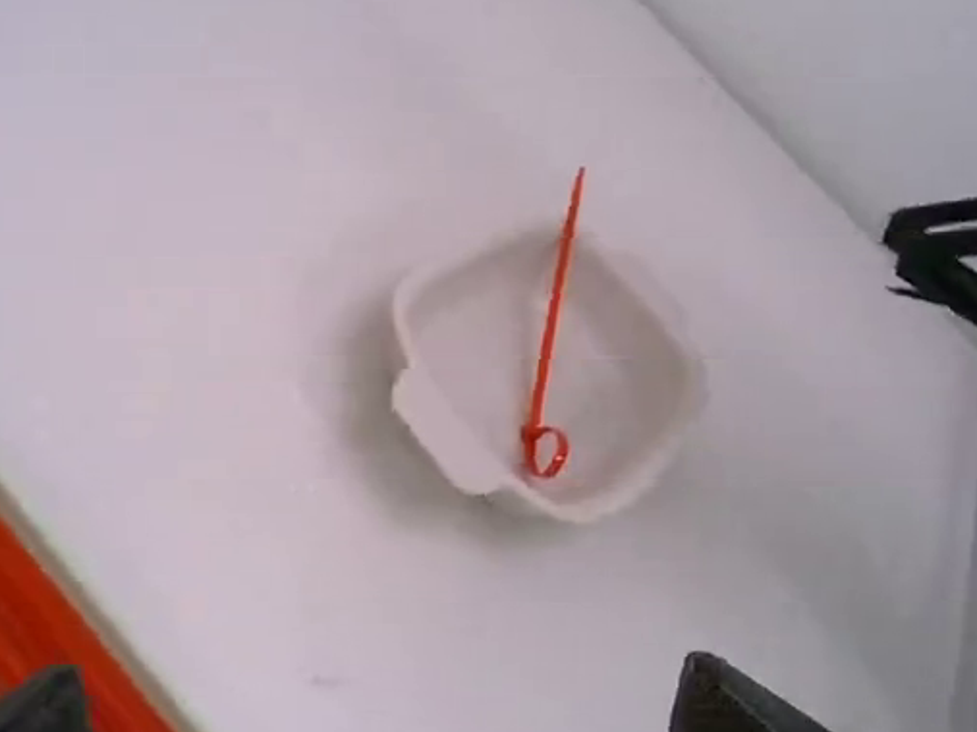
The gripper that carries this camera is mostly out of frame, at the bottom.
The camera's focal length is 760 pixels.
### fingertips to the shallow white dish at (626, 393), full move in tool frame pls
right: 14.0 centimeters / down: 10.1 centimeters / forward: 32.4 centimeters

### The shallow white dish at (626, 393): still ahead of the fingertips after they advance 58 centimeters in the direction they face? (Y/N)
N

